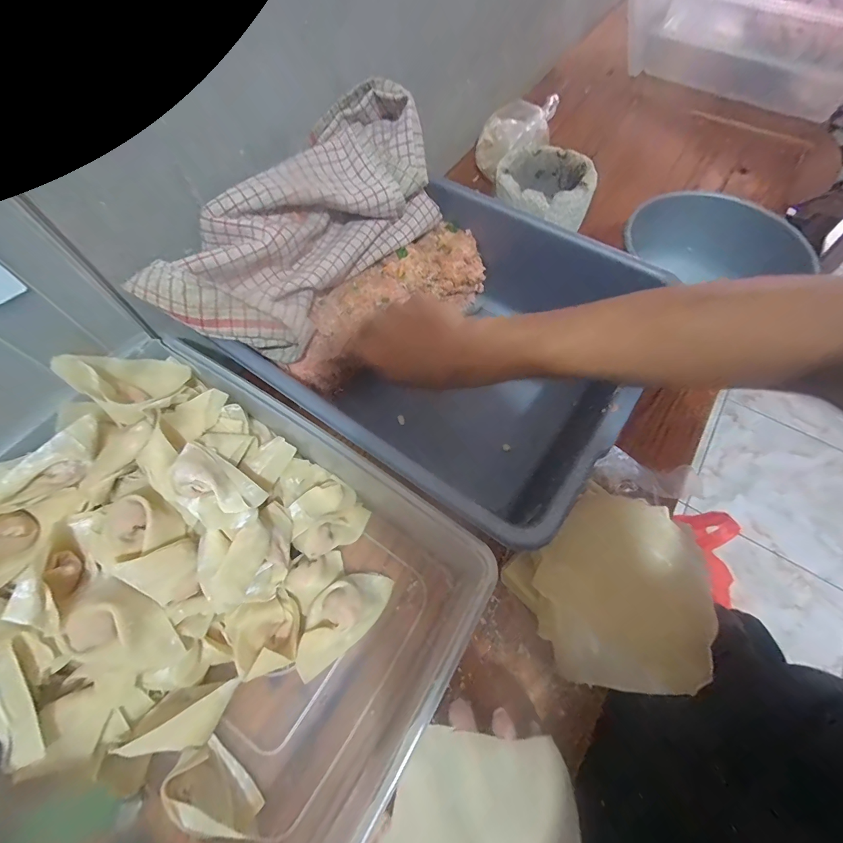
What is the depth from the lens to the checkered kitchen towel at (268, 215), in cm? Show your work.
Opposite edges: (178, 321), (411, 94)
Real span across the line of sight ≈ 31.8 cm
Apparent span = √((411 - 178)² + (321 - 94)²) = 325 px
Focal length ≈ 380 px
Depth = focal length × real span / apparent span = 380 × 31.8 / 325 = 37.2 cm
